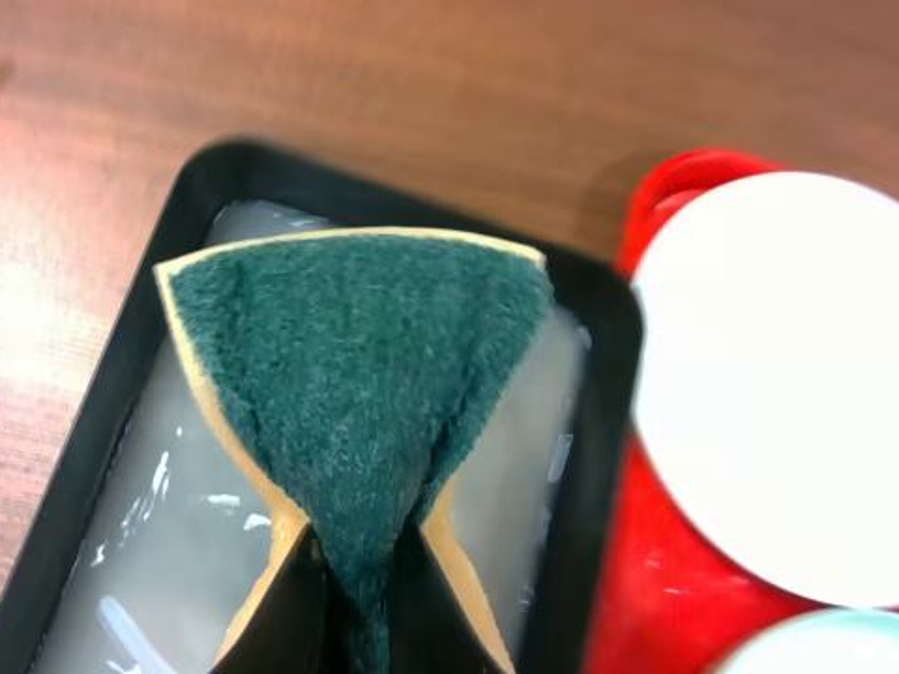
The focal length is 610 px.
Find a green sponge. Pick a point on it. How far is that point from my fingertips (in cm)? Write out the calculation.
Where the fingertips would meet: pixel (358, 553), depth: about 9.5 cm
Green sponge: pixel (360, 330), depth: about 8.6 cm
Forward = object depth - fingertip depth = 8.6 - 9.5 = -0.9 cm
Right of the fingertips: about 0.0 cm
Down from the fingertips: about -3.5 cm
Straight-line distance = sqrt(forward^2 + right^2 + down^2) = sqrt((-0.9)^2 + 0.0^2 + (-3.5)^2) = 3.6 cm
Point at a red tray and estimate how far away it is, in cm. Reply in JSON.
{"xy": [686, 605], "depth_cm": 25.0}
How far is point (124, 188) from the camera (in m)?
0.26
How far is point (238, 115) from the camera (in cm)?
27.6
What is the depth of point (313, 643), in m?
0.06
